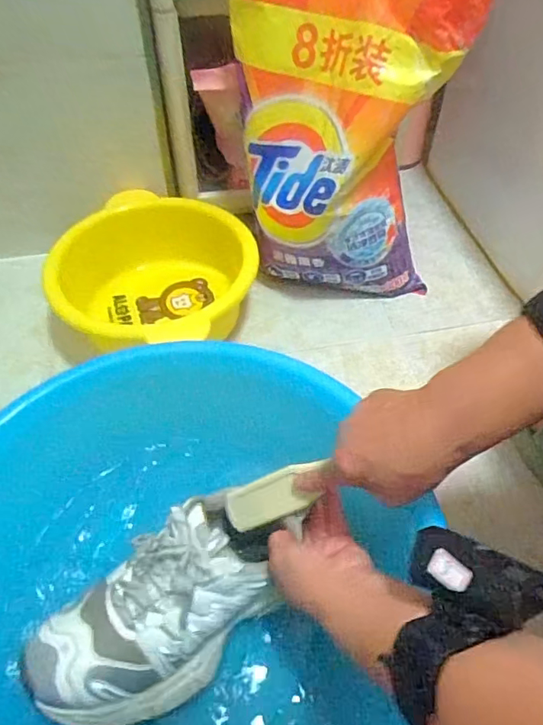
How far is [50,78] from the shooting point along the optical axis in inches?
25.85

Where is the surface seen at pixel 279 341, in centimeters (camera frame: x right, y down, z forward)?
(1.1, -2.9, 72.7)

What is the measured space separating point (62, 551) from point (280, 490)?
0.226 metres

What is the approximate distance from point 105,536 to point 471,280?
24.62 inches

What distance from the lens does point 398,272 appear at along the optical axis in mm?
758

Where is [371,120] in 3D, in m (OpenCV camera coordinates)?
(0.106, -0.256, 0.558)

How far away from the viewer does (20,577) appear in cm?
48.0

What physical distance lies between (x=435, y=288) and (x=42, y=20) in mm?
613

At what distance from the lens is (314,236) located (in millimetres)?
674

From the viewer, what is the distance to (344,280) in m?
0.752

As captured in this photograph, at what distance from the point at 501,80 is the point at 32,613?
0.925m

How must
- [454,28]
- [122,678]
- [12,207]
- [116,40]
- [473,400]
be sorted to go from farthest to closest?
[12,207] → [116,40] → [454,28] → [122,678] → [473,400]

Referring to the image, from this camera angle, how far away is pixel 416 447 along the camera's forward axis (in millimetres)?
336

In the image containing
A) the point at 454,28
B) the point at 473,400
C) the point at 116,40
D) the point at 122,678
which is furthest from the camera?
the point at 116,40

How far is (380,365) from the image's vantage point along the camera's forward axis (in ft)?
2.338

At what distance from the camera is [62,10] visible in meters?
0.593

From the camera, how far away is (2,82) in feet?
2.120

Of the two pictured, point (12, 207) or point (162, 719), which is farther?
point (12, 207)

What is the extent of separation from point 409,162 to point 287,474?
2.589 feet

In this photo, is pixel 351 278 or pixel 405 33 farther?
pixel 351 278

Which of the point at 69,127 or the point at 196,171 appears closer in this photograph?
the point at 69,127

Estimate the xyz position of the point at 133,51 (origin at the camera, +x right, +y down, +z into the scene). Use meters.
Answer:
(-0.171, -0.384, 0.650)

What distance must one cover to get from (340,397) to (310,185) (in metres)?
0.281
